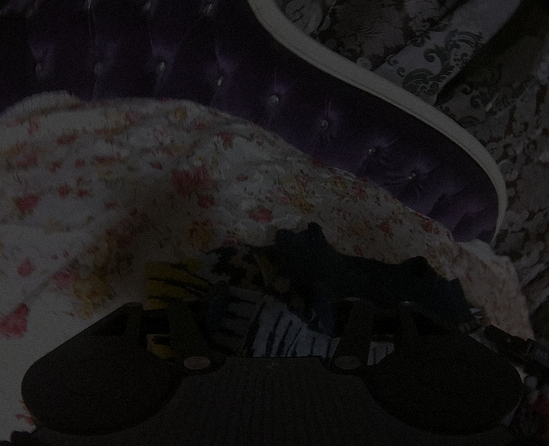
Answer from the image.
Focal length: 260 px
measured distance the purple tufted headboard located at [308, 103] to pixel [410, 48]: 21.0 centimetres
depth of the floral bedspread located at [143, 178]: 20.0 centimetres
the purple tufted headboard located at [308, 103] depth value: 36.4 centimetres
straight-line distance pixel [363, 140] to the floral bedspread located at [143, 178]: 33.7 centimetres
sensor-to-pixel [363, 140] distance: 38.6 centimetres
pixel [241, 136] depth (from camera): 29.6 centimetres
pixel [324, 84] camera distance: 35.1 centimetres
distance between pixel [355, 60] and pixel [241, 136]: 26.1 centimetres
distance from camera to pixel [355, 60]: 35.4 centimetres
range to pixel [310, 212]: 27.3 centimetres
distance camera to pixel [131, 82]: 30.0 centimetres
